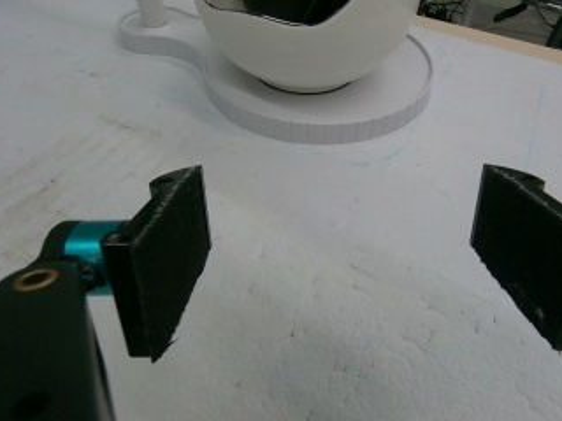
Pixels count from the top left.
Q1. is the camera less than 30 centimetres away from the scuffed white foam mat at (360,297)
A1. yes

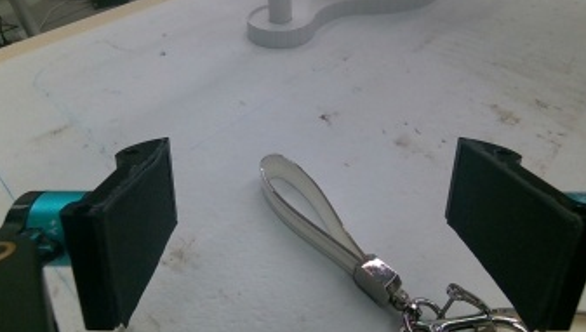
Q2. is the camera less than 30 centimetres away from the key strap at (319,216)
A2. yes

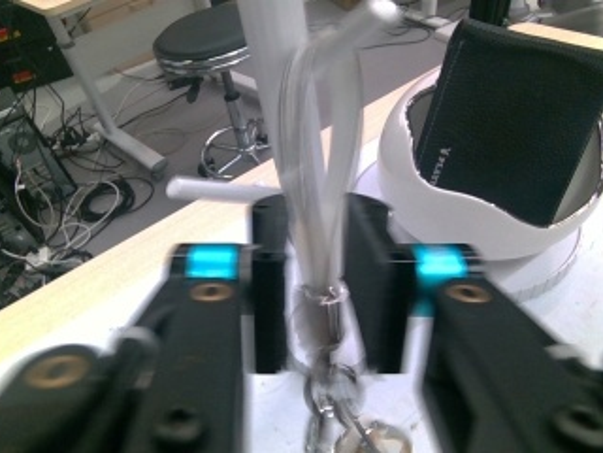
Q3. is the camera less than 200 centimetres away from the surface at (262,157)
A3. yes

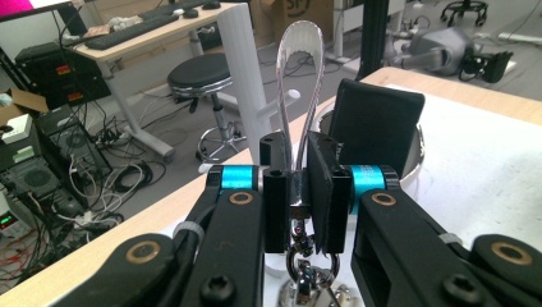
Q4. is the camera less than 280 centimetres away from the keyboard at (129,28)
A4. yes

